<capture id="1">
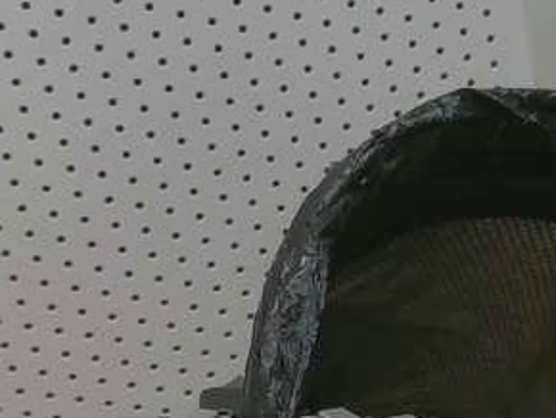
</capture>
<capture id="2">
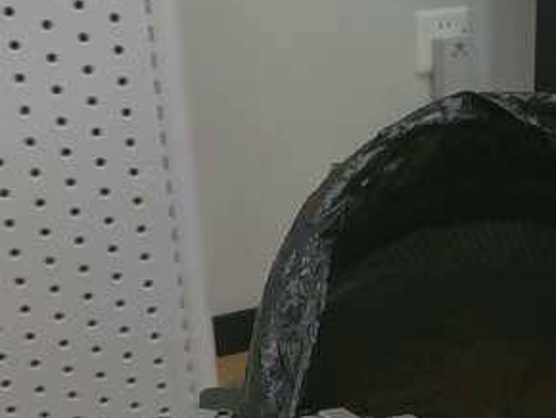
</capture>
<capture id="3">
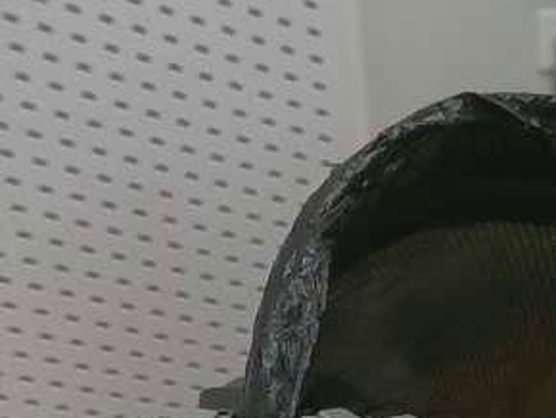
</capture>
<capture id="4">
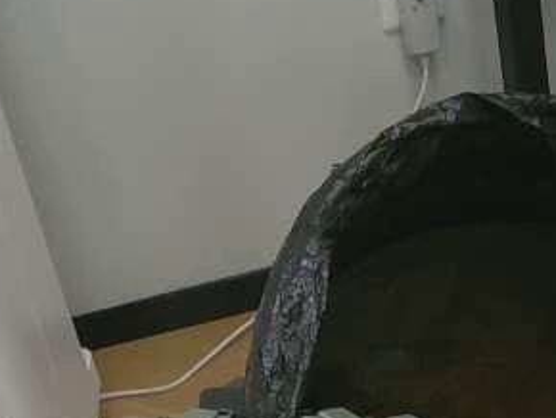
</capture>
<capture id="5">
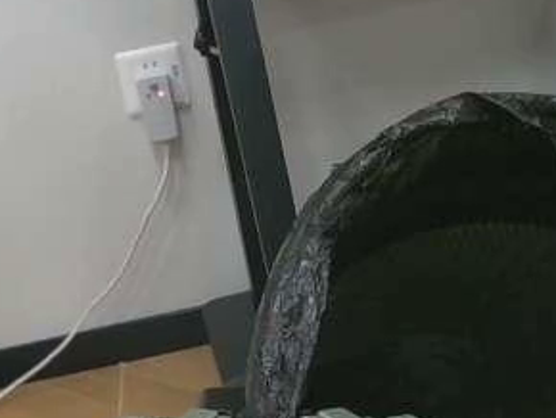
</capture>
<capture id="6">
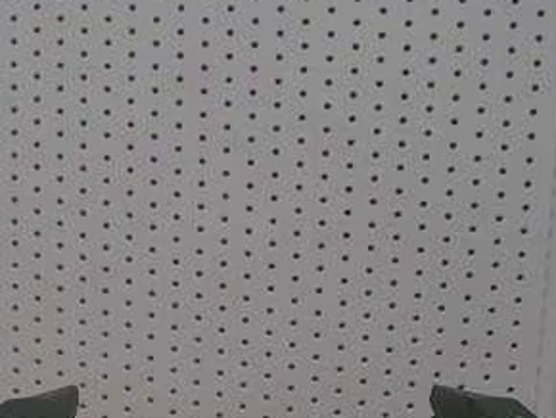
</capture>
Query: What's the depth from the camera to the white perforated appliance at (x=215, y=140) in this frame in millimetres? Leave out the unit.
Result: 523
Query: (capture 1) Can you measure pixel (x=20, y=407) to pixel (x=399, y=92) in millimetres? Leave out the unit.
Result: 304
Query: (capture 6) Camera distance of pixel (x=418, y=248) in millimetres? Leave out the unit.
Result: 526
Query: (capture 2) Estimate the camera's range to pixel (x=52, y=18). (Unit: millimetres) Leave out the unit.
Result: 363
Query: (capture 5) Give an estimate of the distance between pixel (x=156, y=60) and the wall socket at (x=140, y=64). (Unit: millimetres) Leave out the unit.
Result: 21
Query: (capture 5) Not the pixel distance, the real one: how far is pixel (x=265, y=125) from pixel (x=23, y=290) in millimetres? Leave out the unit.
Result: 504
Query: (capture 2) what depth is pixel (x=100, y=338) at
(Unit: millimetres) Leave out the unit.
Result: 409
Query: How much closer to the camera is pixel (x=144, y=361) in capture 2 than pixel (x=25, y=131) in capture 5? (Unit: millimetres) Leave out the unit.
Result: 567
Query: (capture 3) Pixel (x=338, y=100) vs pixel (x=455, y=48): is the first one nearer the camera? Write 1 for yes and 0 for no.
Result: 1
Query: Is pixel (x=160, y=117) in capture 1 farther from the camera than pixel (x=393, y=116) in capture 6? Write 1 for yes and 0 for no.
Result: 0
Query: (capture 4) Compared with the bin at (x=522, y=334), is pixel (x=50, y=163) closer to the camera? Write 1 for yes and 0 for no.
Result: 0
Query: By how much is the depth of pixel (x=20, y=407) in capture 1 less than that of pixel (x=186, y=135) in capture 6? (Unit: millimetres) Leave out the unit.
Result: 70
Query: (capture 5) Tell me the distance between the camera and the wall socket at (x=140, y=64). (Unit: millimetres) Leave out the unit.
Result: 984
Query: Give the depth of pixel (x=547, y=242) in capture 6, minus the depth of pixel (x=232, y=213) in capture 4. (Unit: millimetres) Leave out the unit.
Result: -557
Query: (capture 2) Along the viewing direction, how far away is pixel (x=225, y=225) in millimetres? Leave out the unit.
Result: 1007
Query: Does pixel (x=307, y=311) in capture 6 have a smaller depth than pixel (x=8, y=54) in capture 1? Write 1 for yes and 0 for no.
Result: 0
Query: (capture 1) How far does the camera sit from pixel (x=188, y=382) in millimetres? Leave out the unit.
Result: 476
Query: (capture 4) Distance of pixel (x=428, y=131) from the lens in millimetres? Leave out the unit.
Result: 242
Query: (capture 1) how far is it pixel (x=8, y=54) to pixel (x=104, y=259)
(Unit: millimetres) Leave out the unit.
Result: 131
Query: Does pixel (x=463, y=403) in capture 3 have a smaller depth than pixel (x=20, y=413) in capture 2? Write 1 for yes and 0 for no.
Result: 1
